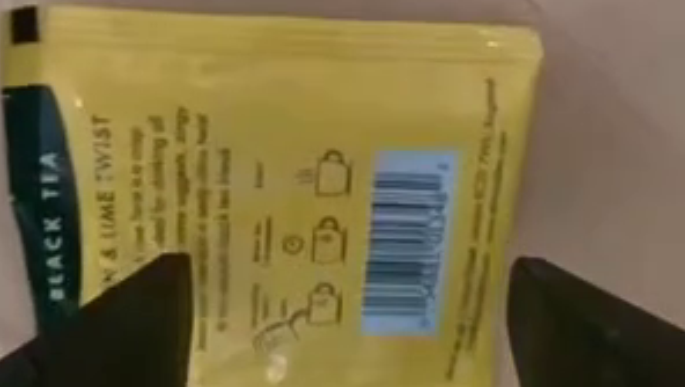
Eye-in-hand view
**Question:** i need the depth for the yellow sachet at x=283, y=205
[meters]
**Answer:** 0.113 meters.

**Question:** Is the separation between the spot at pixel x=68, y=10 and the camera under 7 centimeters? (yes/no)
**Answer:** No.

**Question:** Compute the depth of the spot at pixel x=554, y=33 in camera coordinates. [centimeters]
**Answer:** 11.0 centimeters.

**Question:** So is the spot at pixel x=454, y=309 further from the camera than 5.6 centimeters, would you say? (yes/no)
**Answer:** Yes.

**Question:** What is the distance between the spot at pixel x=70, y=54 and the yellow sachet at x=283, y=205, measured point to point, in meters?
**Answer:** 0.038 meters.

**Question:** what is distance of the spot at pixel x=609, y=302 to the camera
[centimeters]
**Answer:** 9.4 centimeters.

